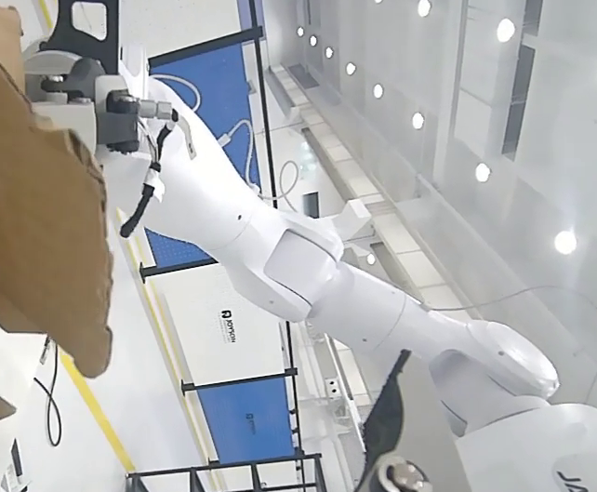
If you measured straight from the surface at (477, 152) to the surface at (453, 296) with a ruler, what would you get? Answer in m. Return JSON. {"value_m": 1.59}
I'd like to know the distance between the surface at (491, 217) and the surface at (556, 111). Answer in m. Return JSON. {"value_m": 1.22}
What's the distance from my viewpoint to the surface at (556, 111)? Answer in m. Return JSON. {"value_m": 4.71}
